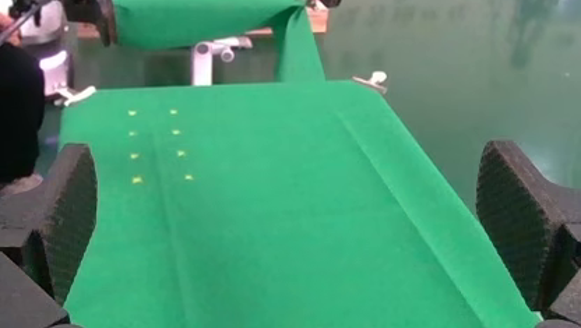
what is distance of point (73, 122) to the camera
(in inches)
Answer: about 37.2 in
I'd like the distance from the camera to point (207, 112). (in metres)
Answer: about 0.996 m
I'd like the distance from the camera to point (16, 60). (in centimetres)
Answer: about 125.8 cm
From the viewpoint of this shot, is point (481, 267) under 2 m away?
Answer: yes
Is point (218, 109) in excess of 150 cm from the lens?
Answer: no
